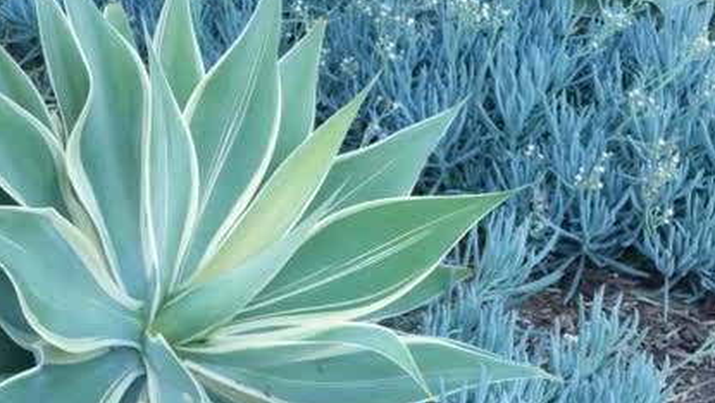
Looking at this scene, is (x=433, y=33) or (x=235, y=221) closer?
(x=235, y=221)

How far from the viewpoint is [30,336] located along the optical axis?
192cm

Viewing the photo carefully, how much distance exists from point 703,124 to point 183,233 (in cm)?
133

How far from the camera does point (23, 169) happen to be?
1980 mm

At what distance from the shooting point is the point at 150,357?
192 centimetres

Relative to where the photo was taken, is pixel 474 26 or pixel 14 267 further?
pixel 474 26

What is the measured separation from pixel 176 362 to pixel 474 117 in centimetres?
127

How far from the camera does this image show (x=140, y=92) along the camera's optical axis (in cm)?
207

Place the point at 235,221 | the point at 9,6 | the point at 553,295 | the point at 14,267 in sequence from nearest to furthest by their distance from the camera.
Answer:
the point at 14,267 < the point at 235,221 < the point at 553,295 < the point at 9,6

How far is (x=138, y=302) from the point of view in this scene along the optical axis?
1969mm

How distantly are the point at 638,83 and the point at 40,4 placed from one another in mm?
1423

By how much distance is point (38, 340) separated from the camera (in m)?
1.90

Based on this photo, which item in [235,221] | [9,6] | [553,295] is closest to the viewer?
[235,221]

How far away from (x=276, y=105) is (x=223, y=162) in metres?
0.12

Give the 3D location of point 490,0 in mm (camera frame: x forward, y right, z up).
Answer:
(3373, 327, 495)

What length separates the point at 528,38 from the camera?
3.18 m

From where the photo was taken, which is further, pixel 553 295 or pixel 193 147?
pixel 553 295

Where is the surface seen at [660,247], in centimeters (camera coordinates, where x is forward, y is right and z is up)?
(271, 60, -9)

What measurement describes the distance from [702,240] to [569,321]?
0.31 meters

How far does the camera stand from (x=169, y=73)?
2246mm

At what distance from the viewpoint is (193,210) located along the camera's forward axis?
79.9 inches

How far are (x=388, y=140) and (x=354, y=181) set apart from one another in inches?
3.5

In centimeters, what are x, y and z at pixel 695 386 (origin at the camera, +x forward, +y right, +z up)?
(256, 63, -34)
